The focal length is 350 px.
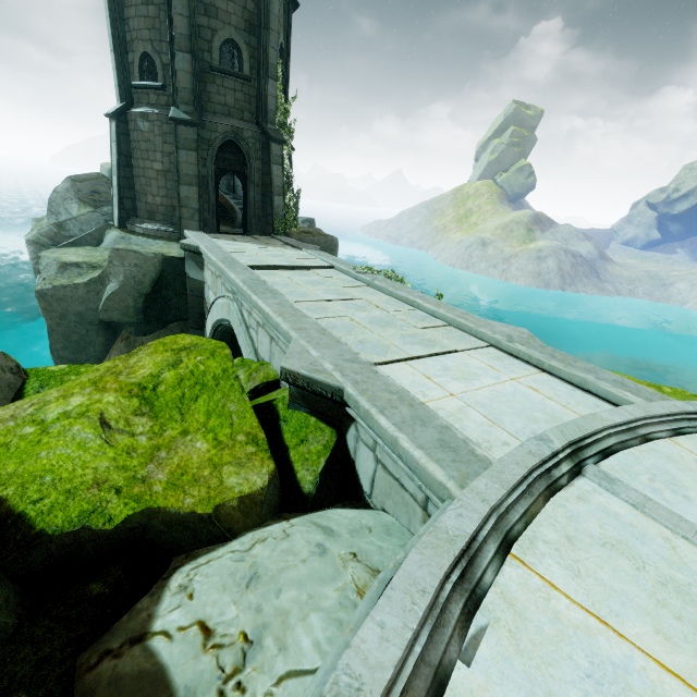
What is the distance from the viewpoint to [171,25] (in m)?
11.7

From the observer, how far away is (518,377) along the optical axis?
5.33 m

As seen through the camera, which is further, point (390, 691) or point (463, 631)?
point (463, 631)

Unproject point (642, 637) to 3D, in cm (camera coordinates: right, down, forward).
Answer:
(171, 169, 203)

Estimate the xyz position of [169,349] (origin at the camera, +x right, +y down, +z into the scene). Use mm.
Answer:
(-2436, 7, 4738)

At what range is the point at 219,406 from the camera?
4.16 metres

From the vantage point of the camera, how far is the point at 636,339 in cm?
3447

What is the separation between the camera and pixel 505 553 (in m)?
2.39

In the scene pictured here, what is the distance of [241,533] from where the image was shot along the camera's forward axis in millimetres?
3152

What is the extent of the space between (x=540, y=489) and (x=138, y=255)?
42.3ft

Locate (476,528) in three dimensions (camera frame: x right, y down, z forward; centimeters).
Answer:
(87, 123, 237)

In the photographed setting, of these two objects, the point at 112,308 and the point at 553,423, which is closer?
the point at 553,423

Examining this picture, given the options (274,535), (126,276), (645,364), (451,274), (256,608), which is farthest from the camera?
(451,274)

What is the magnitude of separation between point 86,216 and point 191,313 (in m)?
8.45

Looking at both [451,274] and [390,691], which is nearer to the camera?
[390,691]

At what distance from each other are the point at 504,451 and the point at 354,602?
6.76ft

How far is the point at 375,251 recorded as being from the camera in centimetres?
6181

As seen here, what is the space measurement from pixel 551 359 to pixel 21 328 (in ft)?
87.0

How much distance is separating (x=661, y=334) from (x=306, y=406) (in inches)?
1736

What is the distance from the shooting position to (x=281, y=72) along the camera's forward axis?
14.5 metres

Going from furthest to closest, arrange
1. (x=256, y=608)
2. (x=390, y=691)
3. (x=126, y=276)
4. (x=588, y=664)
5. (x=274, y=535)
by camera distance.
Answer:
(x=126, y=276)
(x=274, y=535)
(x=256, y=608)
(x=588, y=664)
(x=390, y=691)

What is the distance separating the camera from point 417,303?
789cm

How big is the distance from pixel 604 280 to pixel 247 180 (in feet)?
147
